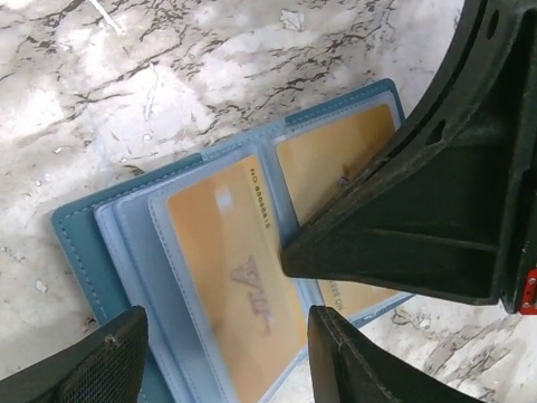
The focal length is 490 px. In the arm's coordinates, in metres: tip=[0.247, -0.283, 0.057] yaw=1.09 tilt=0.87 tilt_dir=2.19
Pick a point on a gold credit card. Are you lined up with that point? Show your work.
Gold credit card: pixel (221, 210)
Going straight down, the gripper lands at: (192, 298)
Gap right in the picture ≈ 0.013 m
Gap up in the picture ≈ 0.032 m
Picture right, in the arm's axes = (cos(yaw), sin(yaw)) = (cos(1.09), sin(1.09)) = (0.462, 0.887)
Picture up, in the arm's axes = (-sin(yaw), cos(yaw)) = (-0.887, 0.462)
Move = gap right * picture right + gap up * picture up = 0.013 * (0.462, 0.887) + 0.032 * (-0.887, 0.462) = (-0.022, 0.026) m
Goal = tip + move = (0.247, -0.283) + (-0.022, 0.026) = (0.225, -0.257) m
Length of the move = sqrt((-0.022)^2 + 0.026^2) = 0.034 m
Lined up (within 0.02 m)? 0.034 >= 0.02, so no
